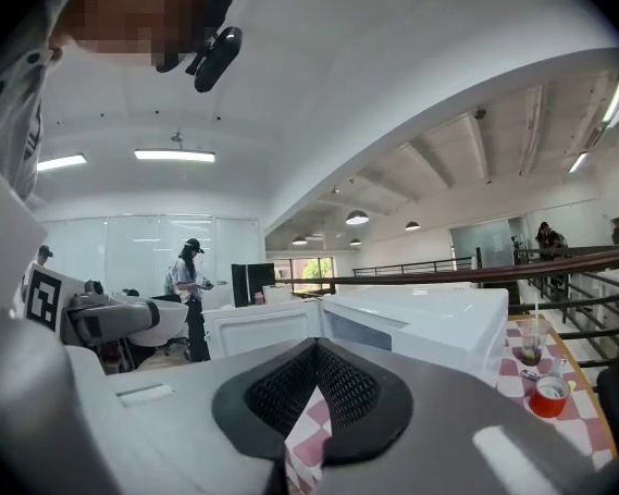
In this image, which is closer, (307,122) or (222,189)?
(307,122)

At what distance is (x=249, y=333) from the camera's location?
0.441 m

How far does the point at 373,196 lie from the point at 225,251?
4.897m

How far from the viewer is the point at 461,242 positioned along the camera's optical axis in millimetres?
4590

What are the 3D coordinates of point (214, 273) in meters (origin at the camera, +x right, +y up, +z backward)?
(-1.918, -0.513, -3.072)

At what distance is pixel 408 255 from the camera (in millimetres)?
5702

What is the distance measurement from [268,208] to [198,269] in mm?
1919

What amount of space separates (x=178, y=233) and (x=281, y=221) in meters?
2.081

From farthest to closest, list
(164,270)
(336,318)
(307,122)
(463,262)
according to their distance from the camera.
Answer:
(463,262) → (164,270) → (307,122) → (336,318)

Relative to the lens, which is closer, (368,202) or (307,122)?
(307,122)

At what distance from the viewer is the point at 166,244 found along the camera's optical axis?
2.667m

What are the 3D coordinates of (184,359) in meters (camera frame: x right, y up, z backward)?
(-1.812, -1.568, -1.744)

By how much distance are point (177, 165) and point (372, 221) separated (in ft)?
21.750

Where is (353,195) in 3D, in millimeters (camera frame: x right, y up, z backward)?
(1460, 1781, -5341)

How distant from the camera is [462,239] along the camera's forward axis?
14.950ft

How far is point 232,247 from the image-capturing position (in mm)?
3319

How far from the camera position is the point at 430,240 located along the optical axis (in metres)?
5.064

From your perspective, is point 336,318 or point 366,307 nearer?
point 366,307

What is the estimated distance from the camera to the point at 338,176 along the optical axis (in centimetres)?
178.4

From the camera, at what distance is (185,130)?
214.2 cm

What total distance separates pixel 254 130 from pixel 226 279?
9.703ft

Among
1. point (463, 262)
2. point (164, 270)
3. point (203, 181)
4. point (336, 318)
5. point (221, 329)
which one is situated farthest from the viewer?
point (463, 262)

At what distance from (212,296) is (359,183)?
474.9cm
